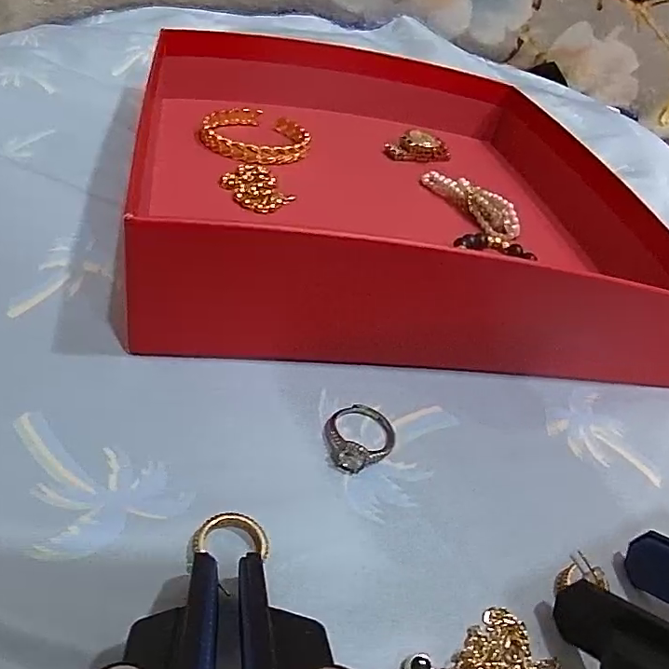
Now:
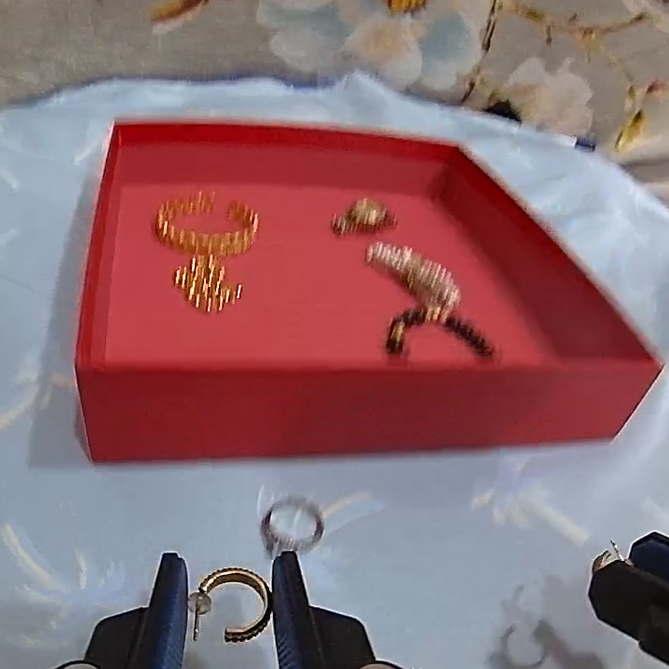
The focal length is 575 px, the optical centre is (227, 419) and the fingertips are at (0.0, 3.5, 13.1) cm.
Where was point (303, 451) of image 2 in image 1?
[364, 358]
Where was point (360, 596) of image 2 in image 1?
[436, 518]
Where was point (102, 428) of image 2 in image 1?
[144, 305]
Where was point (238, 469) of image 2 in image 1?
[293, 369]
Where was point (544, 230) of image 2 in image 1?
[608, 170]
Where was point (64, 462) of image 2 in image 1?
[95, 349]
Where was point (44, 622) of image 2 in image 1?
[62, 528]
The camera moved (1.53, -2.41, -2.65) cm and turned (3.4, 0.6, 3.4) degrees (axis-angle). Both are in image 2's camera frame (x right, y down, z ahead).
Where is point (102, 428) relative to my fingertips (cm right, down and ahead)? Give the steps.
In image 1: (144, 305)
Lens distortion: small
Without the rotation = (144, 305) rotated by (-3.4, -0.6, -3.4) degrees = (133, 345)
Disparity in y = 345 - 428 = -83 px
Pixels from centre = 345 - 419 = -74 px
Depth = (focal length * move down - pixels from centre * move ahead) / disparity = (575 * (-2.41) - (-74) * (-2.65)) / (-83) = (-1385.75 - 196.1) / (-83) = -1581.85 / (-83) = 19.1 cm
Right of the camera = (x - centre x) * depth / focal length = (102 - 227) * 19.1 / 575 = -4.2 cm
Down from the camera = (y - centre y) * depth / focal length = (428 - 419) * 19.1 / 575 = 0.3 cm
From the fingertips = (right, down, depth) - fingertips = (-4.2, 0.3, 19.1) - (0.0, 3.5, 13.1) = (-4.2, -3.2, 6.0) cm
If I closed now, would that point be between the fingertips? no
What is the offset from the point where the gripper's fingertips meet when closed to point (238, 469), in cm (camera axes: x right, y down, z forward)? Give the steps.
In image 1: (293, 369)
Lens distortion: small
Without the rotation = (293, 369) rotated by (-3.4, -0.6, -3.4) degrees = (285, 400)
Disparity in y = 400 - 469 = -69 px
Pixels from centre = 400 - 419 = -19 px
Depth = (focal length * move down - pixels from centre * move ahead) / disparity = (575 * (-2.41) - (-19) * (-2.65)) / (-69) = (-1385.75 - 50.35) / (-69) = -1436.1 / (-69) = 20.8 cm
Right of the camera = (x - centre x) * depth / focal length = (238 - 227) * 20.8 / 575 = 0.4 cm
Down from the camera = (y - centre y) * depth / focal length = (469 - 419) * 20.8 / 575 = 1.8 cm
From the fingertips = (right, down, depth) - fingertips = (0.4, 1.8, 20.8) - (0.0, 3.5, 13.1) = (0.4, -1.7, 7.7) cm
If I closed now, would that point be between the fingertips? no
